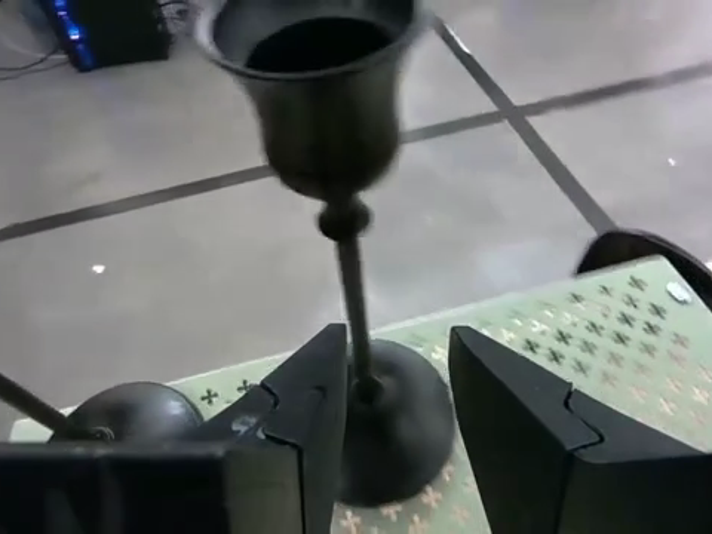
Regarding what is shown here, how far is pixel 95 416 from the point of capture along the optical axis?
0.187m

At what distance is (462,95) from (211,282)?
1304mm

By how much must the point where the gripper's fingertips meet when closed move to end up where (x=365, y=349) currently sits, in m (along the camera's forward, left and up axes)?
(0.038, 0.007, -0.005)

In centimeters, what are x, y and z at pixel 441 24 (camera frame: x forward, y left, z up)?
(242.7, -43.1, 122.6)

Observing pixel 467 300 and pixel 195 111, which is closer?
pixel 467 300

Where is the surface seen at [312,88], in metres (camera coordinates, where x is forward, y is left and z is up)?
(0.062, 0.006, 0.023)

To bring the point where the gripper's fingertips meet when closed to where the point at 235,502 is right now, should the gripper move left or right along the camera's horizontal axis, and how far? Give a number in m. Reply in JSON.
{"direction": "left", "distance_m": 0.020}

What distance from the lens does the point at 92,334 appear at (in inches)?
56.75

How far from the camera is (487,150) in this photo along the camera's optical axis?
1821 mm

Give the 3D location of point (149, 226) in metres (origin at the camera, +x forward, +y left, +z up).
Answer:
(1.699, 0.734, 0.145)

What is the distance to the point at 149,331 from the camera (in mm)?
1432

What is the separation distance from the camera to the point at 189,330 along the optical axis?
1.426 metres

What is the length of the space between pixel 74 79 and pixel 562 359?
2.750 metres

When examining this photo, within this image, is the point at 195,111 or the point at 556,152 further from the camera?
the point at 195,111

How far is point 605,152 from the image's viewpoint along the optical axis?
69.81 inches

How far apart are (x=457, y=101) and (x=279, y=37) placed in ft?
6.889

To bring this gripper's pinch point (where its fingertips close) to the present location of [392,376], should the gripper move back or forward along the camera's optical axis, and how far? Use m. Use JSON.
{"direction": "forward", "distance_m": 0.077}

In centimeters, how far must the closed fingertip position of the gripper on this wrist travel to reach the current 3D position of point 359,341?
3.2

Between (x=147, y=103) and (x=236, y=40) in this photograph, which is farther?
(x=147, y=103)

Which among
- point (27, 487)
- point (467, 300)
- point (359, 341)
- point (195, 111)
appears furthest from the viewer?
point (195, 111)

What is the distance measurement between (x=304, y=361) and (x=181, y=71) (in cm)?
255.8

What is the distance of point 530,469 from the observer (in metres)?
0.067

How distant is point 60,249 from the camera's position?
165.7 centimetres

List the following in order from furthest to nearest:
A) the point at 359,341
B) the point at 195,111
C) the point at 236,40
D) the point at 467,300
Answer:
the point at 195,111 > the point at 467,300 > the point at 359,341 > the point at 236,40

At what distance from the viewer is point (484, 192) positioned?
5.528 feet

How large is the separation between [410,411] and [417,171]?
165.4 centimetres

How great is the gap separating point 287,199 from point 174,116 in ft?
2.538
